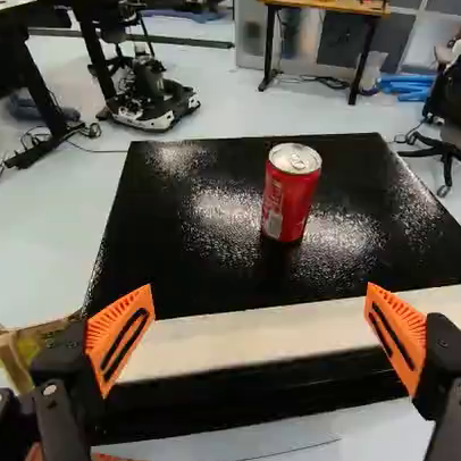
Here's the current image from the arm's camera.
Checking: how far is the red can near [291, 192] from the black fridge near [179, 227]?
About 151 mm apart.
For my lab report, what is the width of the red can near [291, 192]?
About 53 mm, judging by the image.
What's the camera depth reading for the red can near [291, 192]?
About 278 mm from the camera.
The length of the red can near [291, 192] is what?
115 mm or so.
